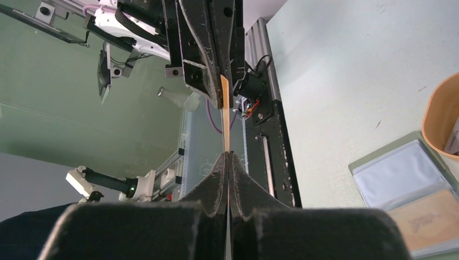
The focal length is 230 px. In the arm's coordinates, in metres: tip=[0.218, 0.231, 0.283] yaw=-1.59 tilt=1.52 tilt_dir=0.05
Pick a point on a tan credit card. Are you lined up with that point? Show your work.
Tan credit card: at (426, 219)
Spot straight below the gripper: (404, 218)
Offset right in the image: about 0.026 m
Offset up in the image: about -0.009 m
Image right, in the arm's axes = (cos(yaw), sin(yaw)) = (cos(-1.59), sin(-1.59)) = (-0.019, -1.000)
Image up, in the arm's axes = (-sin(yaw), cos(yaw)) = (1.000, -0.019)
Move = offset right * image right + offset up * image up = 0.026 * (-0.019, -1.000) + (-0.009) * (1.000, -0.019) = (-0.009, -0.026) m
New position = tip + move = (0.218, 0.231) + (-0.009, -0.026) = (0.209, 0.205) m
Length of the move = sqrt((-0.009)^2 + (-0.026)^2) = 0.028 m
Lined up (within 0.02 m)? 0.028 >= 0.02, so no
